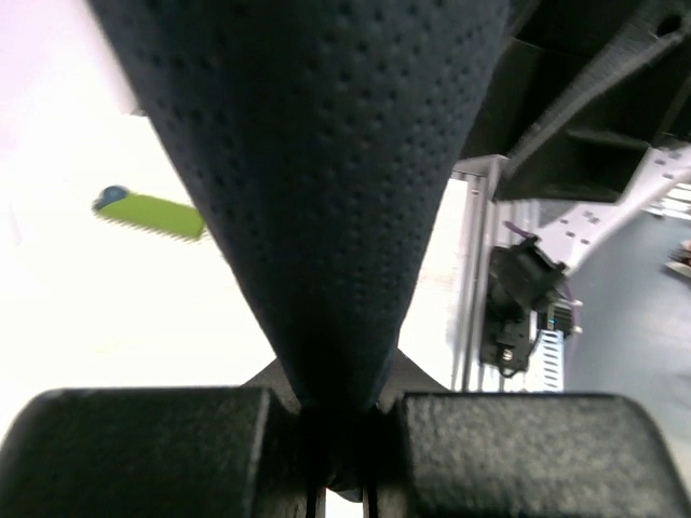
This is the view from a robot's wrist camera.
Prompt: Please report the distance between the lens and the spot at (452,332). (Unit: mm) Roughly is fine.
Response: 626 millimeters

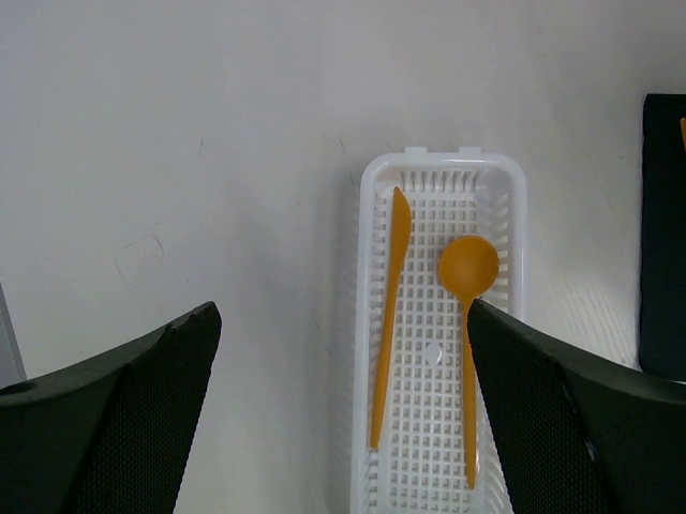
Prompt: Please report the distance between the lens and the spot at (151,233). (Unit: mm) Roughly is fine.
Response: 336 millimeters

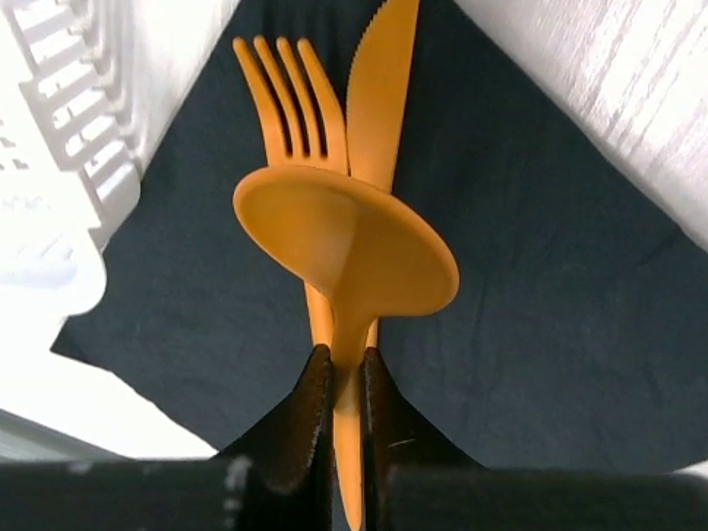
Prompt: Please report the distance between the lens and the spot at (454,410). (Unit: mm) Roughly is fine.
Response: 201 millimeters

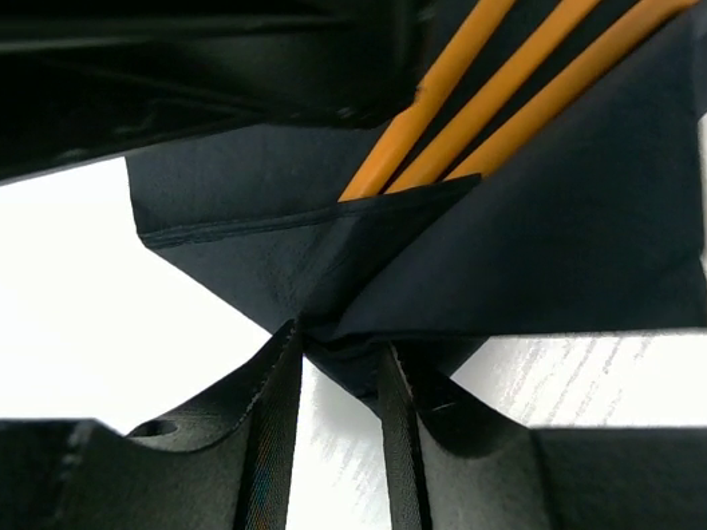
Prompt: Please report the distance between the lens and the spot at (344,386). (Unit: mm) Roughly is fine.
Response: 153 millimeters

